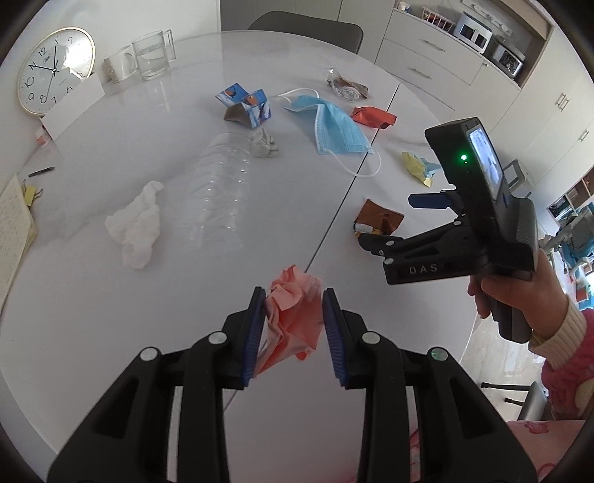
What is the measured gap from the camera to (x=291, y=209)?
0.847 feet

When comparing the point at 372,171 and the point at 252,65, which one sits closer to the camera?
the point at 372,171

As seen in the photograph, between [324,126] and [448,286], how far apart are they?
0.912ft

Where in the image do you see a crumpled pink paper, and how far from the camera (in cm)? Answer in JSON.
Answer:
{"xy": [293, 316], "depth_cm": 10.6}

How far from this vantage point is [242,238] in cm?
23.7

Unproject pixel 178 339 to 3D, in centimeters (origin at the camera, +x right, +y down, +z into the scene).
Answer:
(-11.1, 9.4, 18.8)

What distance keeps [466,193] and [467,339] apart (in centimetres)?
22.0

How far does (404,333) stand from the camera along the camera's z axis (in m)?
0.21

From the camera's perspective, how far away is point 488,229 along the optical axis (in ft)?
0.36

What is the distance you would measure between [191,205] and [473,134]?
10.98 inches

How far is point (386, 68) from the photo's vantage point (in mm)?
1381

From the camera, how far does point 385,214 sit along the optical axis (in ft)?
0.82

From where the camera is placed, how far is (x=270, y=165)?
11.07 inches

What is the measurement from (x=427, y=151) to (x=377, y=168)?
0.14m

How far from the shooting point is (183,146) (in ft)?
0.93

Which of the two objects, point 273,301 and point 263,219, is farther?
point 263,219

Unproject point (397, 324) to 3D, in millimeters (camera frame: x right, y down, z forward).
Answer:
(112, 88, 216)

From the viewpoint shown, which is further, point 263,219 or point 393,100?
point 393,100
